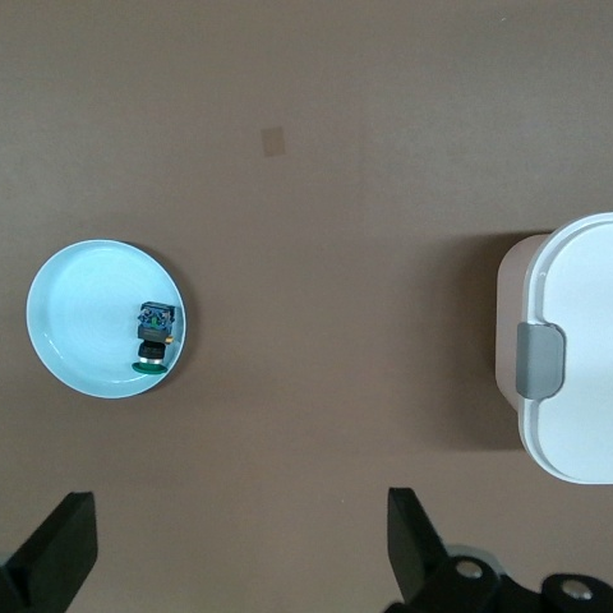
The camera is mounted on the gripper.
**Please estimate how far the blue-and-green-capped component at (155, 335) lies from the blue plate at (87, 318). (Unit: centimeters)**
About 9.2 centimetres.

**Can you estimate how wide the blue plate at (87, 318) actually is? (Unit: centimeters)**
About 18.6 centimetres.

